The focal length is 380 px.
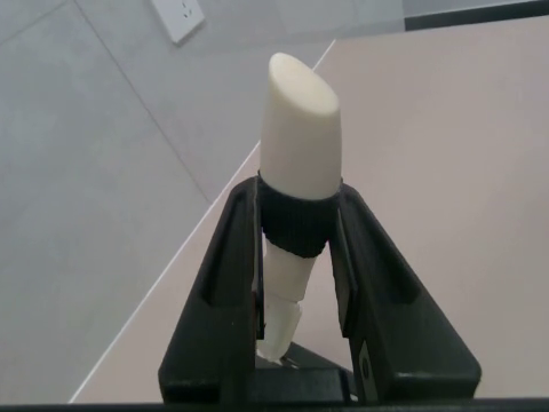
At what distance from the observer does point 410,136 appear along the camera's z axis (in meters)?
0.646

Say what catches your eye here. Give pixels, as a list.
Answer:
- knife (300,131)

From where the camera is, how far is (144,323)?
530 millimetres

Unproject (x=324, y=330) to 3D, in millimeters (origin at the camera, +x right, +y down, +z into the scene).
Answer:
(59, 149, 444)

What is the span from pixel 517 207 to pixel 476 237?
7.4 centimetres

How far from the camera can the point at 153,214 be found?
0.557 meters

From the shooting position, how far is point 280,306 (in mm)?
142

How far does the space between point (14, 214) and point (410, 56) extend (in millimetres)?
810

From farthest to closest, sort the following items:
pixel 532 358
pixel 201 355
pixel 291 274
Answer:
pixel 532 358 > pixel 291 274 > pixel 201 355

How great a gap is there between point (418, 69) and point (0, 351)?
0.852 meters

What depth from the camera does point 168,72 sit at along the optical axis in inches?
21.53

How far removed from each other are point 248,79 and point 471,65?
17.50 inches

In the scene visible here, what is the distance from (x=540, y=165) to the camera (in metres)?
0.527

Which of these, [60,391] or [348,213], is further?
[60,391]

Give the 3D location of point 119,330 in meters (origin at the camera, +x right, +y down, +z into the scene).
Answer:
(-0.225, 0.181, 0.530)

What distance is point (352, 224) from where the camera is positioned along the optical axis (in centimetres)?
9.0

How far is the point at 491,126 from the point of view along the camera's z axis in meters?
0.610

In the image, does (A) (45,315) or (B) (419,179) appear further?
(B) (419,179)
